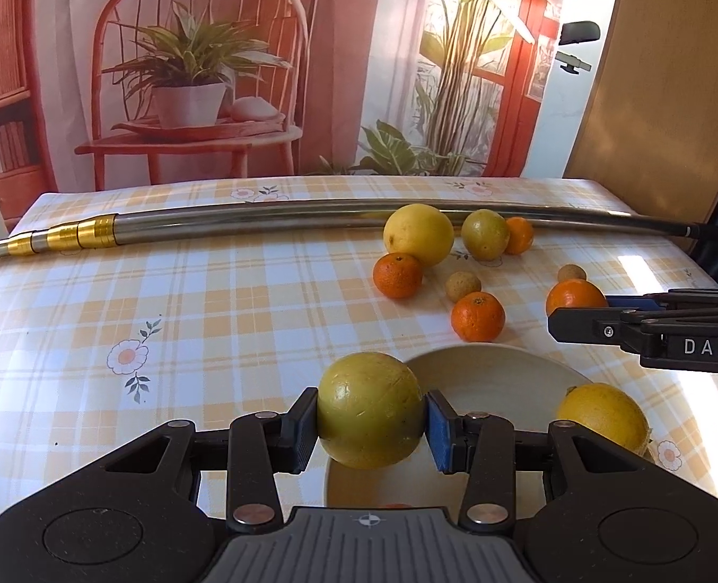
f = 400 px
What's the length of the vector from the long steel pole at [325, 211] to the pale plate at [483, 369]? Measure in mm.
Approx. 204 mm

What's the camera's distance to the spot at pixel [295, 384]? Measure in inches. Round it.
Approx. 9 in

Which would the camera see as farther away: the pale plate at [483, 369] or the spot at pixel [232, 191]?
The spot at pixel [232, 191]

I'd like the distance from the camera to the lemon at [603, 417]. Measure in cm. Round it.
Approx. 17 cm

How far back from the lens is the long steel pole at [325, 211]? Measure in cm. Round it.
Approx. 36 cm

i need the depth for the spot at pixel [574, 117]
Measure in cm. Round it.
Approx. 109 cm

